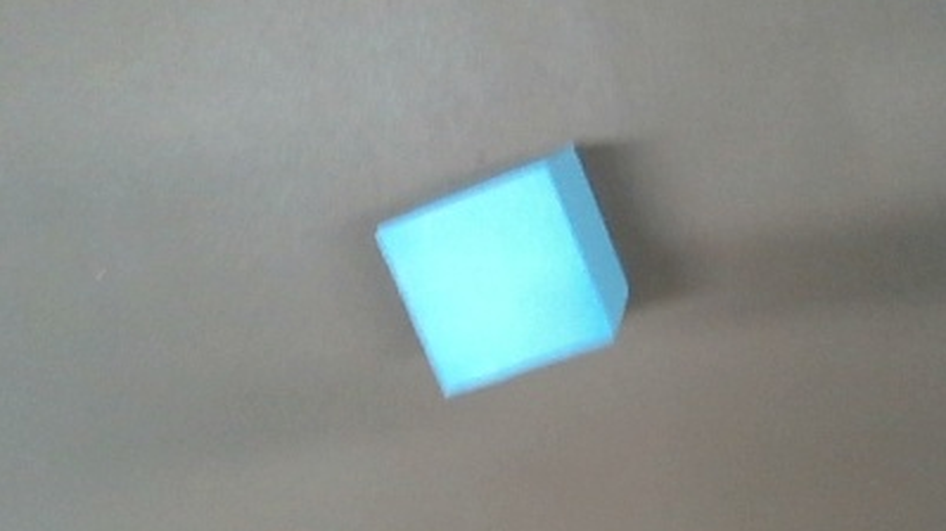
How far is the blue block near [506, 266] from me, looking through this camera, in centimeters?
Around 29.0 cm

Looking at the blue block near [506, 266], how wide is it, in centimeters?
Around 7.2 cm

